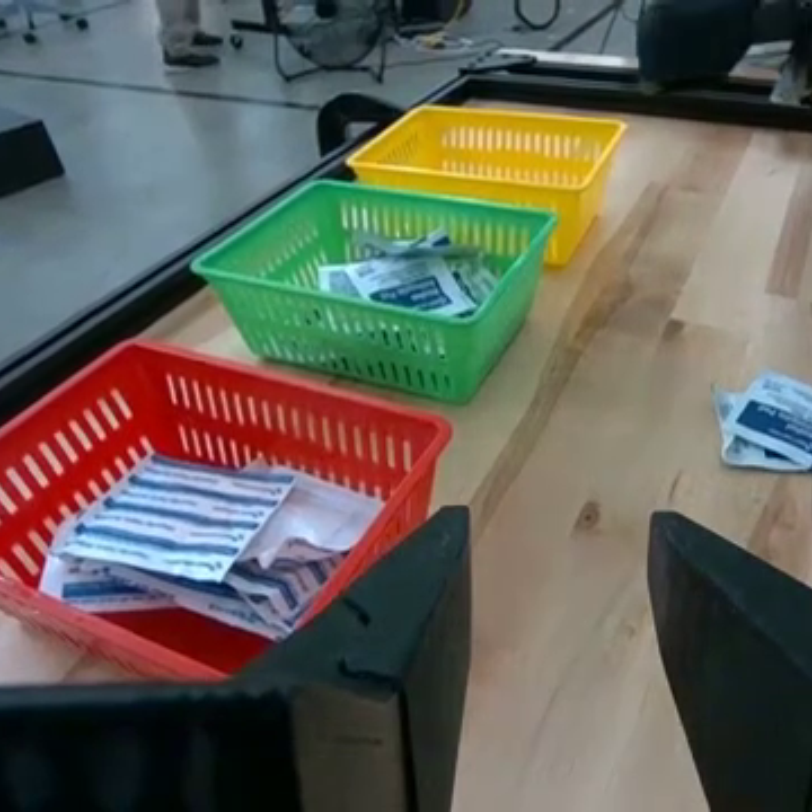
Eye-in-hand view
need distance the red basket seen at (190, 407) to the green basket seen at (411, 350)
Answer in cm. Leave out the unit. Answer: 9.6
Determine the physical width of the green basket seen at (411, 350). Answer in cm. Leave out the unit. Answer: 15.6
